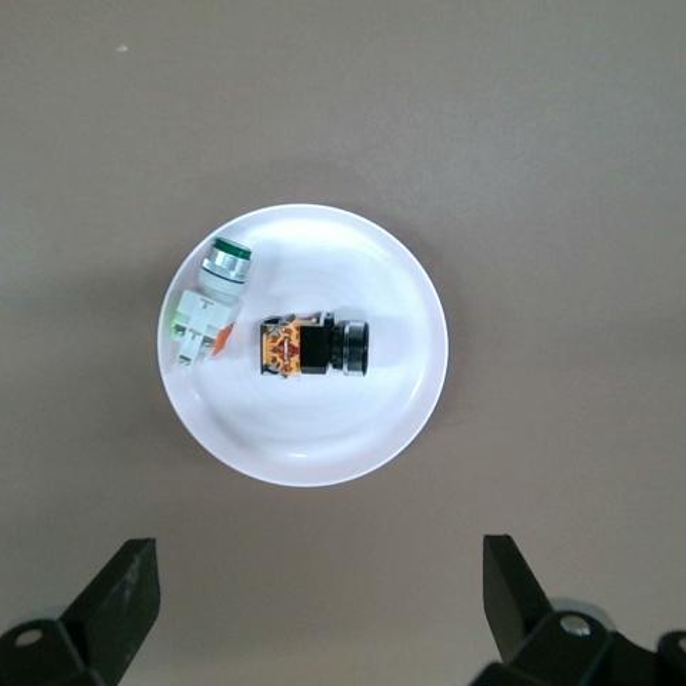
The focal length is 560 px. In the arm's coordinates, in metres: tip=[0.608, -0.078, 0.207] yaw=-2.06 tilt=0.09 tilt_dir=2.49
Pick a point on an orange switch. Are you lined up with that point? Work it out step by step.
Orange switch: pixel (315, 348)
Where the gripper would land: (341, 369)
Error right in the picture: about -0.015 m
Error up in the picture: about 0.020 m
Picture right, in the arm's axes = (cos(yaw), sin(yaw)) = (cos(-2.06), sin(-2.06)) = (-0.470, -0.883)
Picture up, in the arm's axes = (-sin(yaw), cos(yaw)) = (0.883, -0.470)
Move = error right * picture right + error up * picture up = -0.015 * (-0.470, -0.883) + 0.020 * (0.883, -0.470) = (0.025, 0.004) m
Goal = tip + move = (0.608, -0.078) + (0.025, 0.004) = (0.633, -0.074) m
Length of the move = sqrt(0.025^2 + 0.004^2) = 0.025 m
Lined up (within 0.02 m)? 0.025 >= 0.02, so no
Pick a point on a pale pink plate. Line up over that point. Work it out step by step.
Pale pink plate: pixel (368, 429)
Where the gripper would land: (341, 369)
Error right in the picture: about 0.017 m
Error up in the picture: about -0.043 m
Picture right, in the arm's axes = (cos(yaw), sin(yaw)) = (cos(-2.06), sin(-2.06)) = (-0.470, -0.883)
Picture up, in the arm's axes = (-sin(yaw), cos(yaw)) = (0.883, -0.470)
Move = error right * picture right + error up * picture up = 0.017 * (-0.470, -0.883) + (-0.043) * (0.883, -0.470) = (-0.046, 0.005) m
Goal = tip + move = (0.608, -0.078) + (-0.046, 0.005) = (0.562, -0.073) m
Length of the move = sqrt((-0.046)^2 + 0.005^2) = 0.046 m
Lined up before moving (within 0.02 m)? 0.046 >= 0.02, so no
